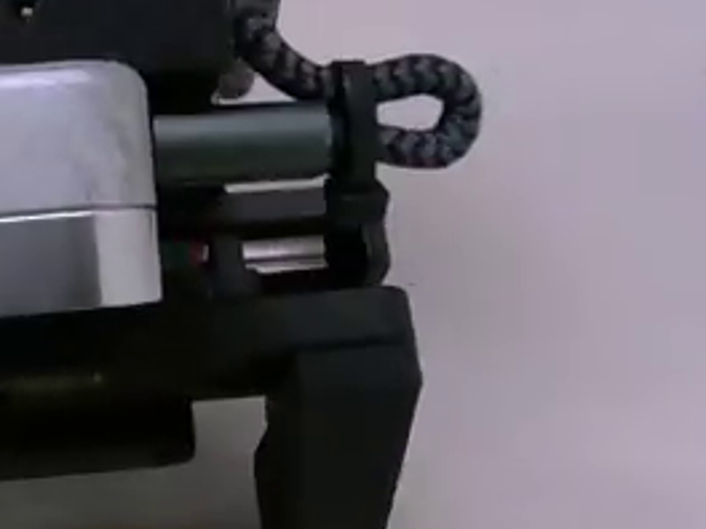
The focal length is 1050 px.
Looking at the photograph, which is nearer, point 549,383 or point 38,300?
point 38,300

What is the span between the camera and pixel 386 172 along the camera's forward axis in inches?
12.68

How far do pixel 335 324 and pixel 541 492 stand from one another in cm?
9.5

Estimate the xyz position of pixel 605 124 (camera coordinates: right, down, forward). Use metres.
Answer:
(0.079, -0.043, 0.355)

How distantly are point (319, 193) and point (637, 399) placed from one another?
0.392 ft

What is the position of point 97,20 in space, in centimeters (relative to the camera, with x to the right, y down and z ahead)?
(-2.9, -2.7, 11.9)

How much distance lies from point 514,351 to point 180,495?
0.09 metres

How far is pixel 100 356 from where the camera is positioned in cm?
15.2

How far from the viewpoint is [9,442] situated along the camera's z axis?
18.5 centimetres

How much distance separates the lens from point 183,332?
0.15 metres

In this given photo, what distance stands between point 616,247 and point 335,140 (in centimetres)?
17.6

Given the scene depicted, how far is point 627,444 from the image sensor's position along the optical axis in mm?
247

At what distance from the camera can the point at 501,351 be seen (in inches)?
10.49

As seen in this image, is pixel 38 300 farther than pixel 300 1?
No

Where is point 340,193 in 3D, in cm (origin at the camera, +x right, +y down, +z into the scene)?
(-0.2, -1.1, 16.5)

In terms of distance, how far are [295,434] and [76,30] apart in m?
0.07

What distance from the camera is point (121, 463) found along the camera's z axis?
0.639ft

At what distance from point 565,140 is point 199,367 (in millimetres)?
215

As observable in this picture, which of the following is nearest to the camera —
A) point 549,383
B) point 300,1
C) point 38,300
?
point 38,300

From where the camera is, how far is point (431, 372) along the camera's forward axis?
25.8cm

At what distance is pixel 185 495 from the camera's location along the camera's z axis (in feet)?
0.72

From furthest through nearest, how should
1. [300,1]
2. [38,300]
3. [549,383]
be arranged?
[300,1], [549,383], [38,300]
